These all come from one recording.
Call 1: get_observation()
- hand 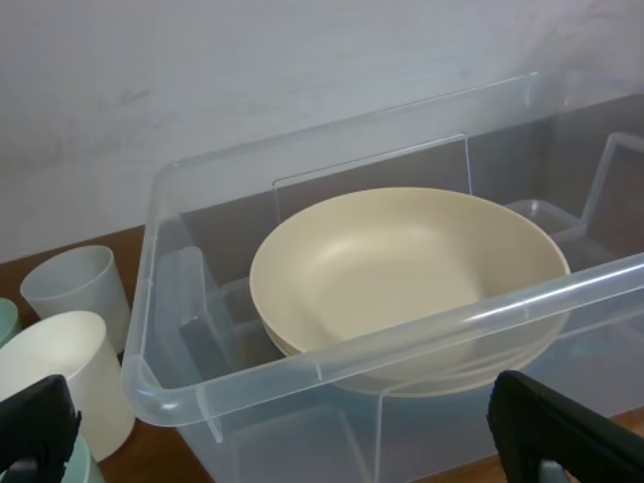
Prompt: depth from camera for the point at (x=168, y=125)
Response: Along the camera's viewing axis, the point at (x=168, y=125) is 21.8 inches out.

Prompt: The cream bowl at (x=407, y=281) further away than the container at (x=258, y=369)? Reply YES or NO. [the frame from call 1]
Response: YES

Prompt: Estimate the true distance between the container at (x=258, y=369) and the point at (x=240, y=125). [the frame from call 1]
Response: The container at (x=258, y=369) and the point at (x=240, y=125) sit about 18.6 inches from each other.

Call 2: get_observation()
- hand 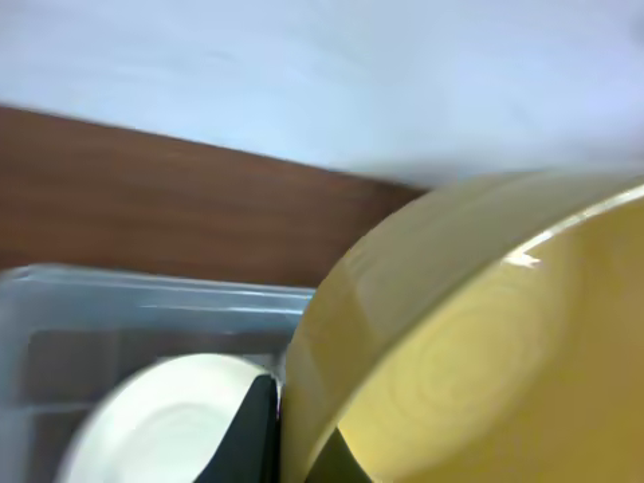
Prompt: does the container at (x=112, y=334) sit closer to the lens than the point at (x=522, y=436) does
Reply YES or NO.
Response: NO

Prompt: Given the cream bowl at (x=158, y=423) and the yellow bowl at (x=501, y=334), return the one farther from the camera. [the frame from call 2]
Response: Ranking the cream bowl at (x=158, y=423) and the yellow bowl at (x=501, y=334) by depth, the farther comes out as the cream bowl.

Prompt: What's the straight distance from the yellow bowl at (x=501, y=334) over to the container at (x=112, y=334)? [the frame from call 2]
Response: As the crow flies, the yellow bowl at (x=501, y=334) to the container at (x=112, y=334) is 14.1 inches.

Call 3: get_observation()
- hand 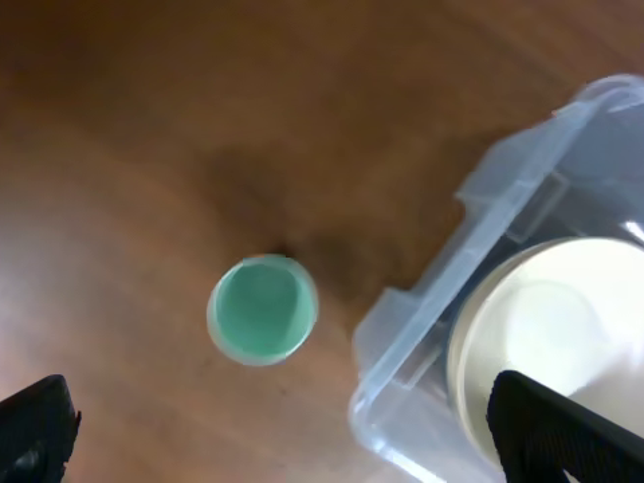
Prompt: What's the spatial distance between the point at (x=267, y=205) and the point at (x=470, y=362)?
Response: The point at (x=267, y=205) and the point at (x=470, y=362) are 8.7 inches apart.

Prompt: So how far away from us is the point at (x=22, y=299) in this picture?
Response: The point at (x=22, y=299) lies at roughly 14.8 inches from the camera.

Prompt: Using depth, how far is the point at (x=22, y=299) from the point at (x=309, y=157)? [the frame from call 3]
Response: The real-world distance between the point at (x=22, y=299) and the point at (x=309, y=157) is approximately 11.5 inches.

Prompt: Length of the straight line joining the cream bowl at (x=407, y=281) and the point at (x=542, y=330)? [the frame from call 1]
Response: As the crow flies, the cream bowl at (x=407, y=281) to the point at (x=542, y=330) is 6.4 inches.

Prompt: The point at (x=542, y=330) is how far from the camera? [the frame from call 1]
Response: The z-distance from the camera to the point at (x=542, y=330) is 7.9 inches.

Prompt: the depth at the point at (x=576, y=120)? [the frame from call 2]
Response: The point at (x=576, y=120) is at a depth of 22.7 inches.

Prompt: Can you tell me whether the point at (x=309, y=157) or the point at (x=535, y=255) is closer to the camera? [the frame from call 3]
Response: Of the point at (x=309, y=157) and the point at (x=535, y=255), the lower depth value goes to the point at (x=535, y=255).

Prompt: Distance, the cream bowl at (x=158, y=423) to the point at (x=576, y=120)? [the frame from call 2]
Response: The estimated distance from the point at (x=576, y=120) to the cream bowl at (x=158, y=423) is 23.5 inches.

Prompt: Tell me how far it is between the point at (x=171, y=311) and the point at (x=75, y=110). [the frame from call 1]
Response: The straight-line distance between the point at (x=171, y=311) and the point at (x=75, y=110) is 16.0 inches.

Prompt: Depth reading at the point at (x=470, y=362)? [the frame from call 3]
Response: The range from the camera to the point at (x=470, y=362) is 15.0 inches.

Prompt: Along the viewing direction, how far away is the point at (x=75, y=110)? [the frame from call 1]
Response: The point at (x=75, y=110) sits 20.2 inches from the camera.

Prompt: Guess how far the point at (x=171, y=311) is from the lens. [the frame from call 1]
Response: Relative to the camera, the point at (x=171, y=311) sits at a depth of 9.3 inches.

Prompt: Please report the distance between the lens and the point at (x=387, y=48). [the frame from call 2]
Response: The z-distance from the camera to the point at (x=387, y=48) is 16.2 inches.

